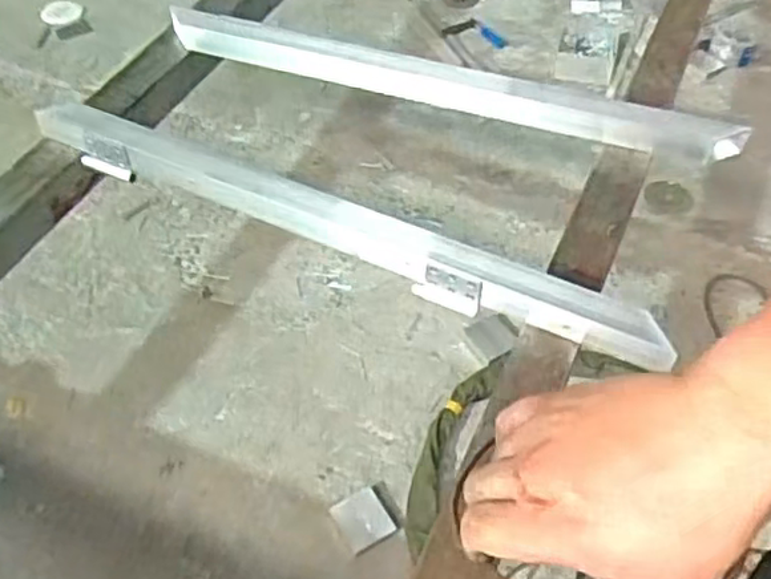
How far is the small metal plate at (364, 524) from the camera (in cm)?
133.8
